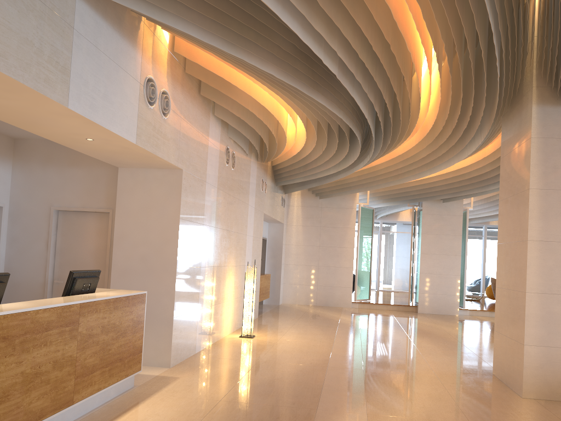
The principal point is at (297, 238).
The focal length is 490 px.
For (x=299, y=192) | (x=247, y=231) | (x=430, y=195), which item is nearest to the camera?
(x=247, y=231)

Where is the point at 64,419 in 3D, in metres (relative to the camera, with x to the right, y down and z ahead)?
(-1.96, 1.53, 4.10)

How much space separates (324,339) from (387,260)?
14.3 meters

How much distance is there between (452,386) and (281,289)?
10.0 metres

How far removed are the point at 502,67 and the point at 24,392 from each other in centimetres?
634

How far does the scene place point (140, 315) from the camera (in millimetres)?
5345

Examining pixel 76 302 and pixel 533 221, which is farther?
pixel 533 221

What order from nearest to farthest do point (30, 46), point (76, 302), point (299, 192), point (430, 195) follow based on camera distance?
point (30, 46)
point (76, 302)
point (430, 195)
point (299, 192)

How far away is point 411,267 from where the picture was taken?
15657 millimetres

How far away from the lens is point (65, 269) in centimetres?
686

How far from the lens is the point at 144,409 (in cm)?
463

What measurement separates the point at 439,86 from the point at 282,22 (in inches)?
140

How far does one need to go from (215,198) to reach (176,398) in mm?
3718

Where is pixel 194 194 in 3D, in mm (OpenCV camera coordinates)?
(-1466, -621, 6905)

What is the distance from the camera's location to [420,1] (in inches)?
179

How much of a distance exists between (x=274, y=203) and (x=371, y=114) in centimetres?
666

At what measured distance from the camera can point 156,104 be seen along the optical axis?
18.0 ft

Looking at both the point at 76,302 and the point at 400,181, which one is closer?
the point at 76,302

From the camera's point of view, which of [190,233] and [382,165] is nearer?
[190,233]

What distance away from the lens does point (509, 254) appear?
6493mm

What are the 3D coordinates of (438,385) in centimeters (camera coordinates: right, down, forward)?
(179, 186, 618)

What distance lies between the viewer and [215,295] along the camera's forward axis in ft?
26.9

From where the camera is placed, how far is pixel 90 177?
678 centimetres
